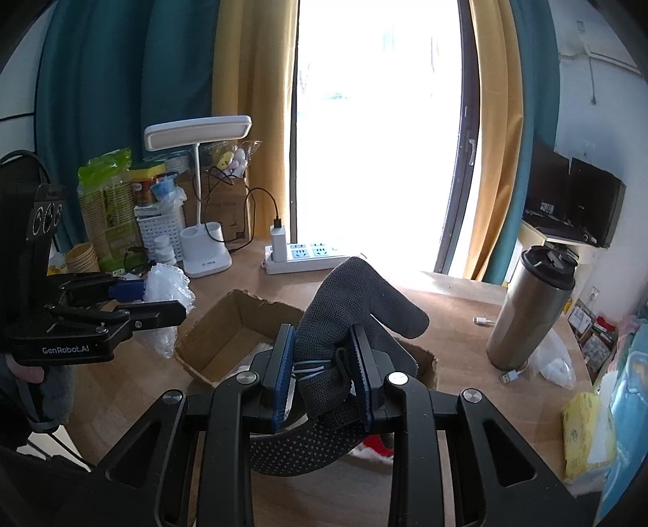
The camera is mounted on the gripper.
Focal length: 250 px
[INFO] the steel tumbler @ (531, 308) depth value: 209 millimetres.
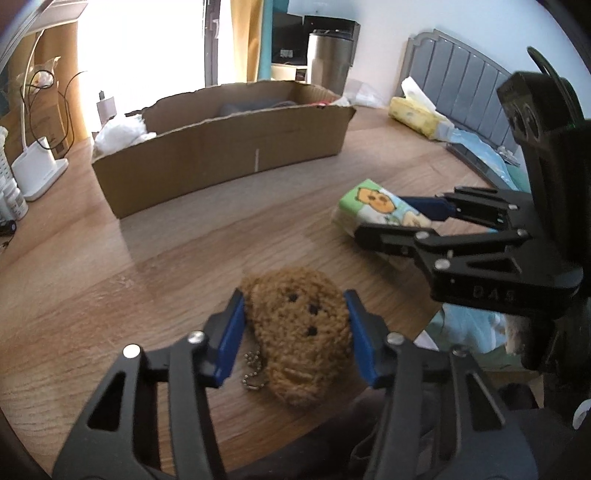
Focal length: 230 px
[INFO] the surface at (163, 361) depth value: 65 millimetres.
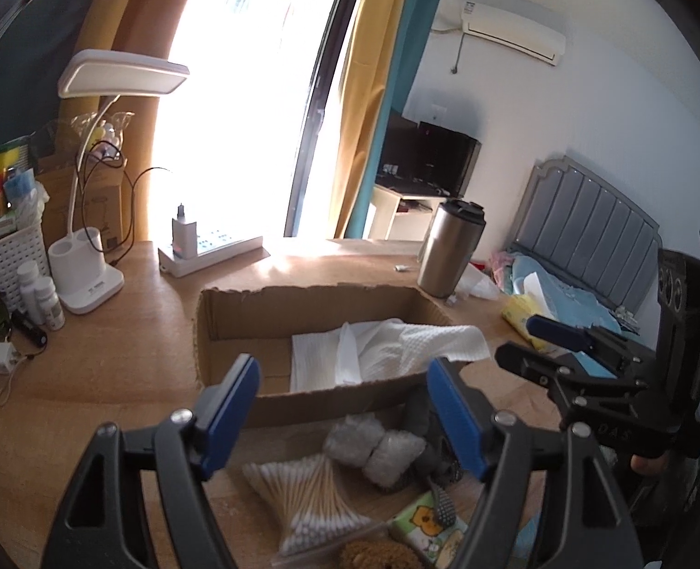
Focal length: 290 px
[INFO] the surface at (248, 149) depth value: 1104 millimetres.
